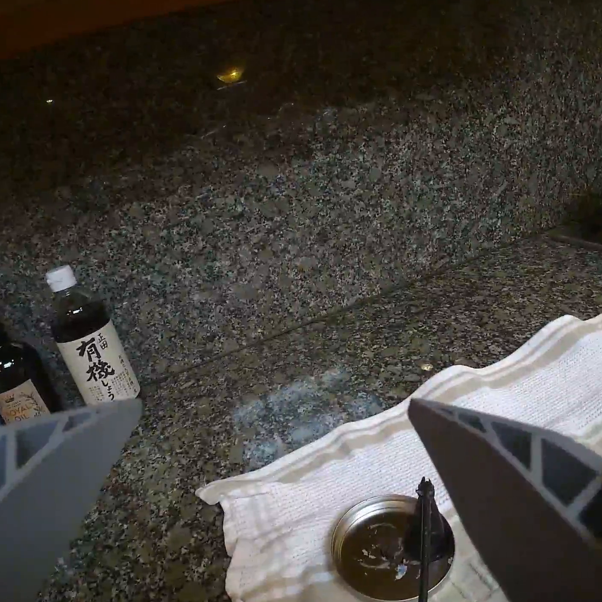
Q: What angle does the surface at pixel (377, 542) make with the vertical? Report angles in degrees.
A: 85
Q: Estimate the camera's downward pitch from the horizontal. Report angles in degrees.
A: 22
